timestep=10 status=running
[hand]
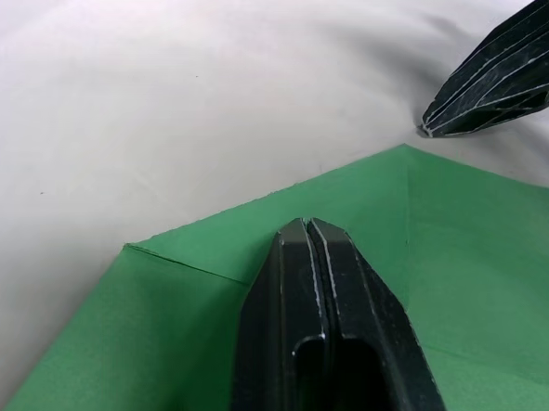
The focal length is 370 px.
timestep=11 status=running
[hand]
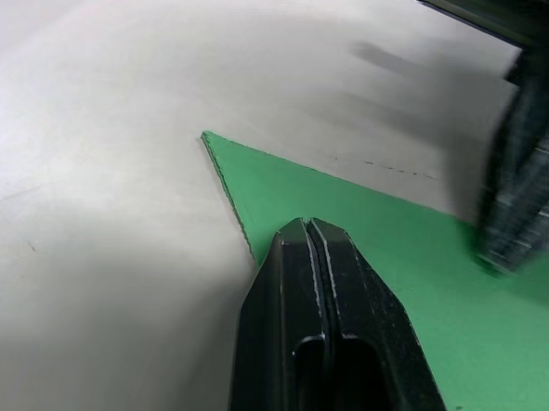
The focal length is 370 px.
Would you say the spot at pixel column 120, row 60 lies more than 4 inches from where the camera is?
Yes.
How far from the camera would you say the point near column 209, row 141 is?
4.7 inches.
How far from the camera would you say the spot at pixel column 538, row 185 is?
3.4 inches.
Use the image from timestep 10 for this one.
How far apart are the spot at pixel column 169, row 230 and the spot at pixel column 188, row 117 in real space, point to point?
1.7 inches.
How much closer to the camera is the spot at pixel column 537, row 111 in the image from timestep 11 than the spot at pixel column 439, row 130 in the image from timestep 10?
1.8 inches.
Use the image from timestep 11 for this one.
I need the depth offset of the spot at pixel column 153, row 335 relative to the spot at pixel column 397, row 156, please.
-1.5 inches.
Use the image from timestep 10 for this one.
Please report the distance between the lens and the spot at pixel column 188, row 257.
3.6 inches.
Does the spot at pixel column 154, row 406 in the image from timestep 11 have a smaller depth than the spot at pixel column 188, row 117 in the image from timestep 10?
Yes.
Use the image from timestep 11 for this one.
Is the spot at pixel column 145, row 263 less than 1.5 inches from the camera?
No.
